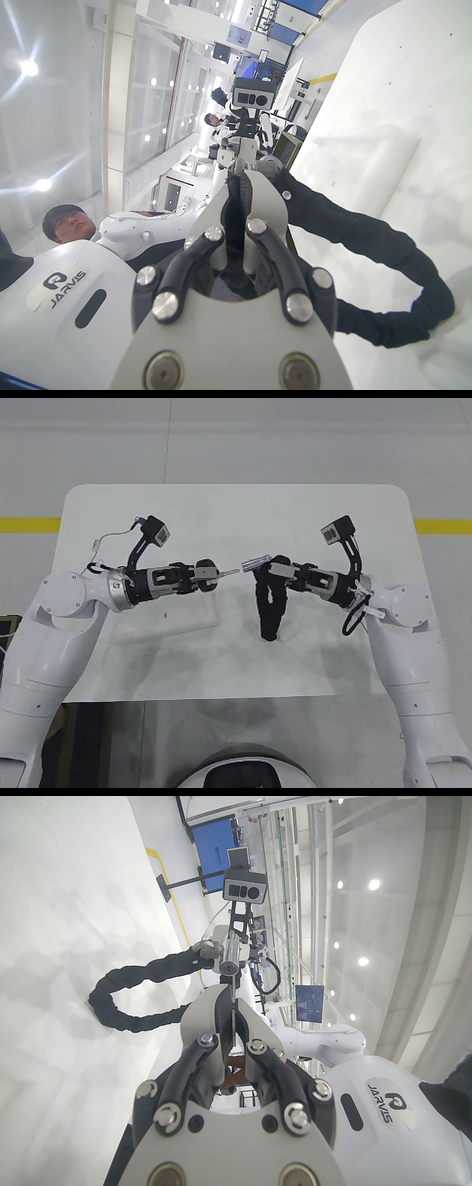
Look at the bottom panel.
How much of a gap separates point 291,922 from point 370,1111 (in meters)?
5.544

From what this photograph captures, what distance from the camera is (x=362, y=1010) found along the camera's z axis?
4.236 m

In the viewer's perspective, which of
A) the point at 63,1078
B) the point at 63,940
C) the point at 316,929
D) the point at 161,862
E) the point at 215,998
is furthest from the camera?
the point at 316,929

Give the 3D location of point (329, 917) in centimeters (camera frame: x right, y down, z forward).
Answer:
(234.6, -196.8, 418.8)

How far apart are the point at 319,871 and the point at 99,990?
510.5cm

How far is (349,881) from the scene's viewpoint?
3.731 metres

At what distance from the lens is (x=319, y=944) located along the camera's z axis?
4.629 meters

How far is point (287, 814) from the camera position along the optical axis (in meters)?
3.745

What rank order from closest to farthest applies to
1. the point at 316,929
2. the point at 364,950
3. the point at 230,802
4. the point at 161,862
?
the point at 161,862
the point at 230,802
the point at 364,950
the point at 316,929

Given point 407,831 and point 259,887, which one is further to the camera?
point 407,831

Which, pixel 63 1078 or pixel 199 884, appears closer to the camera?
pixel 63 1078

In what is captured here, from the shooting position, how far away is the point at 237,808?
3.203 metres

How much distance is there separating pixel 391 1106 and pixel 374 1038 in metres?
4.935

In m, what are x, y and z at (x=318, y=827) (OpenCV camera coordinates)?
(1.793, -3.605, 3.454)

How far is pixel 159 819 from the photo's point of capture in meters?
2.388

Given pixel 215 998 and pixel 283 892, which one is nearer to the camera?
pixel 215 998

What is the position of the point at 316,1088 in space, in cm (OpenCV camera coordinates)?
(3.5, 3.8, 7.2)

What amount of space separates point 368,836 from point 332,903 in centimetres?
143.7

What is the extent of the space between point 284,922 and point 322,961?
1613mm

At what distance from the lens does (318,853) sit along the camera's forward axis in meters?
3.688

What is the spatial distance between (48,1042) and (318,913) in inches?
203.47

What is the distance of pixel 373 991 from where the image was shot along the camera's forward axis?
12.562 feet

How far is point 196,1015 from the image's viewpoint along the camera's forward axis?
107 mm
